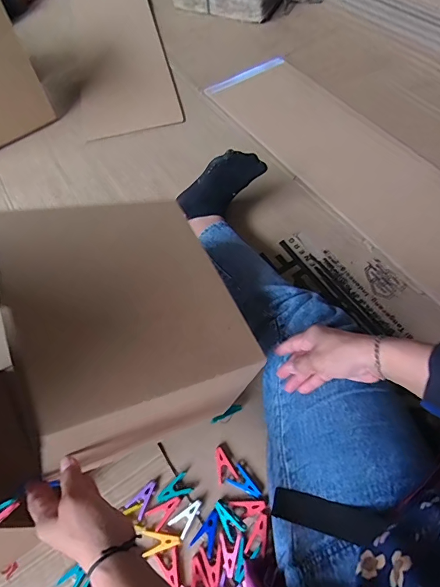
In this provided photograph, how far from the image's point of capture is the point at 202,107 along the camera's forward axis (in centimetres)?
100.8

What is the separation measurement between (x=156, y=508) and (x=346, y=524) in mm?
282

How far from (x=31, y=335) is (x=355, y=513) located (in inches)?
15.06

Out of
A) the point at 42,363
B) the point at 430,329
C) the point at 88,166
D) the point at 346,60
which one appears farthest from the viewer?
the point at 346,60

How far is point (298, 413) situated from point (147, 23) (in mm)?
1210

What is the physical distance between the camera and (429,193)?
0.85m

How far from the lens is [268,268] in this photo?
2.129 ft

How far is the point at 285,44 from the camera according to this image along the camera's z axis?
1.15 meters

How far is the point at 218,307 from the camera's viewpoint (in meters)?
0.52

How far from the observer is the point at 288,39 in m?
1.16

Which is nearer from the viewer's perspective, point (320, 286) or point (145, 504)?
point (145, 504)

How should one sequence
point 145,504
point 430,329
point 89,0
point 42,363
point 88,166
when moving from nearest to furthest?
1. point 42,363
2. point 145,504
3. point 430,329
4. point 88,166
5. point 89,0

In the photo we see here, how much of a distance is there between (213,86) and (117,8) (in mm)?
489

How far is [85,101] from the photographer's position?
103.1cm

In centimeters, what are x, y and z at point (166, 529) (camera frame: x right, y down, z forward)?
(-7.6, 33.2, 56.2)

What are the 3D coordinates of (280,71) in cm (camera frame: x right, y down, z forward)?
(15.9, -57.8, 104.0)

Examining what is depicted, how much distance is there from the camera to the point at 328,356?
441 millimetres

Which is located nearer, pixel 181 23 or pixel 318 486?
pixel 318 486

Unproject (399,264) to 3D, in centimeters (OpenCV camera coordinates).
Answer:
(34.2, -5.5, 76.0)

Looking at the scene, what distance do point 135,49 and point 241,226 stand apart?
668 mm

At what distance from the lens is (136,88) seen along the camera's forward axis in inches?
41.85

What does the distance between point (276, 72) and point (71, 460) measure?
1.02 meters

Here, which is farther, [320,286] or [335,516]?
[320,286]
